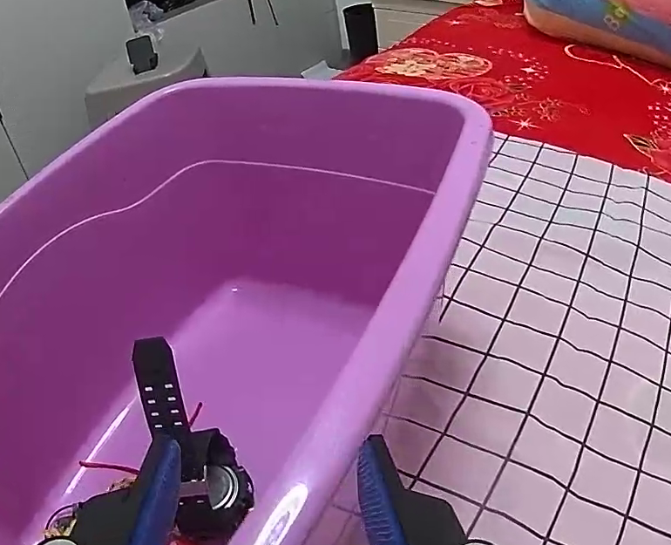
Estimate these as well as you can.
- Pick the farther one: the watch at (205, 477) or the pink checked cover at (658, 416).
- Seen from the camera, of the watch at (205, 477) and the pink checked cover at (658, 416) the further one is the pink checked cover.
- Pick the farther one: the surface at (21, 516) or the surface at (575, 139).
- Seen from the camera, of the surface at (21, 516) and the surface at (575, 139) the further one is the surface at (575, 139).
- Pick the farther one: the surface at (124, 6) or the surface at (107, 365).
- Seen from the camera, of the surface at (124, 6) and the surface at (107, 365) the further one is the surface at (124, 6).
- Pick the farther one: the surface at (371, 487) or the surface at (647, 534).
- Seen from the camera, of the surface at (371, 487) and the surface at (647, 534) the further one is the surface at (647, 534).
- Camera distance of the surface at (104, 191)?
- The scene depth at the surface at (104, 191) is 339 mm.
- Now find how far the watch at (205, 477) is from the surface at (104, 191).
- The 3D distance between the surface at (104, 191) and the watch at (205, 477) comes to 202 mm.
